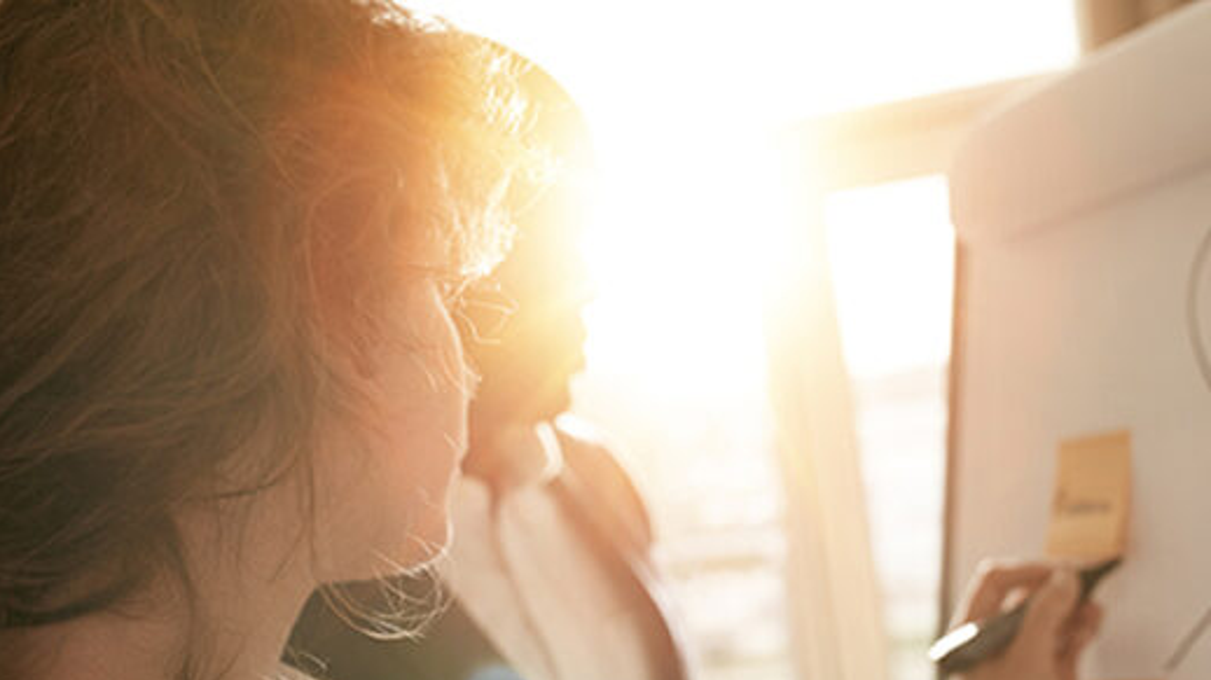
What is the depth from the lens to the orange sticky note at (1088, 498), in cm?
100.8
